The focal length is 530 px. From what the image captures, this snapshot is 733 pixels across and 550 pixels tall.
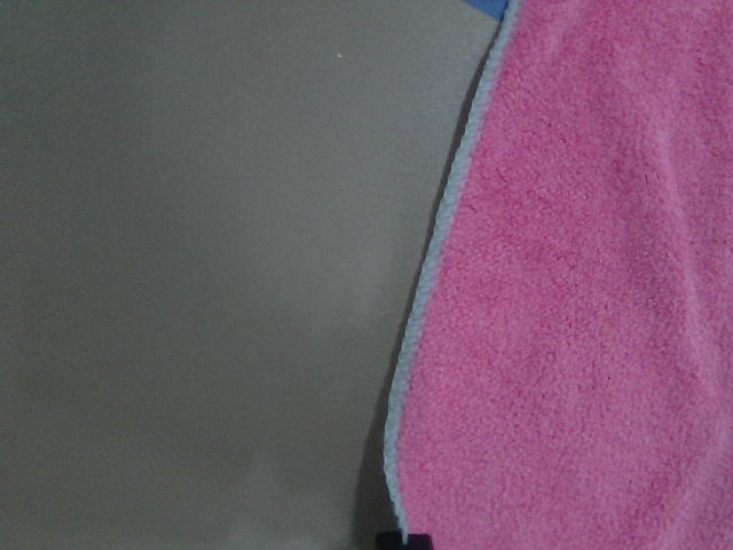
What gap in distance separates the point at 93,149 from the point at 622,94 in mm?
176

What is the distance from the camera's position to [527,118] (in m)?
0.182

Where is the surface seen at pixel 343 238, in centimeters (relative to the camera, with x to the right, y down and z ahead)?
(-0.7, -1.2, 16.5)

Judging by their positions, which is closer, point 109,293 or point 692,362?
point 109,293

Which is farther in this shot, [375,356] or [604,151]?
[604,151]

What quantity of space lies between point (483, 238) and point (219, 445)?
4.09 inches

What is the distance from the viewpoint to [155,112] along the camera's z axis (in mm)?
153

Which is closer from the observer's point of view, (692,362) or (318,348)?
(318,348)

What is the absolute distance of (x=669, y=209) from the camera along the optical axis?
19.2cm

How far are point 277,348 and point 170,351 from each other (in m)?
0.030

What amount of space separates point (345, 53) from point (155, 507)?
5.75 inches

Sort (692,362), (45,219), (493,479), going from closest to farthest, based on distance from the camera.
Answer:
(45,219) → (493,479) → (692,362)

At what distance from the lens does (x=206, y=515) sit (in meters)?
0.151

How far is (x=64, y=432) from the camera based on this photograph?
5.64 inches

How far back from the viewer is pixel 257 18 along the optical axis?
0.162 meters

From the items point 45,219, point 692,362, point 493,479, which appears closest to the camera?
point 45,219

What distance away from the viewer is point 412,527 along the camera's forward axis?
161 millimetres

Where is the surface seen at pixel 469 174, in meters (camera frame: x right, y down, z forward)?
(0.034, -0.034, 0.176)

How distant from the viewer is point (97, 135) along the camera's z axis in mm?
149

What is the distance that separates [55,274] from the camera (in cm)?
14.4

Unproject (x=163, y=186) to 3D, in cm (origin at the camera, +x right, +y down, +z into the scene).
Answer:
(-5.8, -2.6, 15.3)

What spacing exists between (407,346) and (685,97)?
14.3 cm

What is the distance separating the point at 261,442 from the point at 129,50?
0.392 ft
